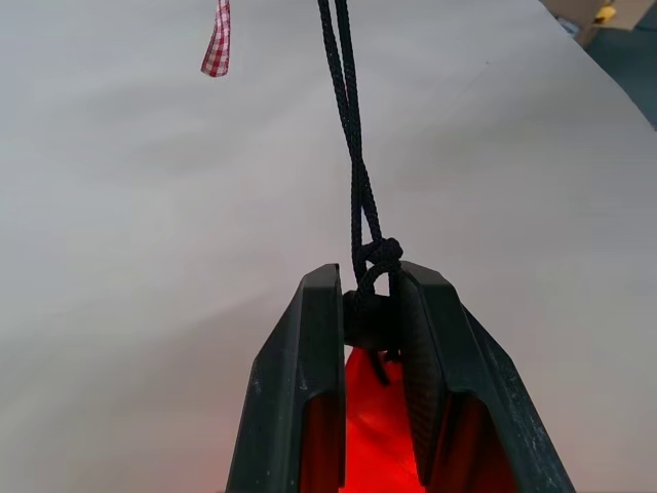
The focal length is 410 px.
the surface at (x=442, y=301) distance from the surface at (x=500, y=57) = 20.1 cm
nearest to cam (the surface at (x=500, y=57)|the surface at (x=442, y=301)) = the surface at (x=442, y=301)
camera depth of the surface at (x=454, y=394) = 6.1 cm
distance between the surface at (x=190, y=173) and the surface at (x=456, y=364) = 14.1 cm
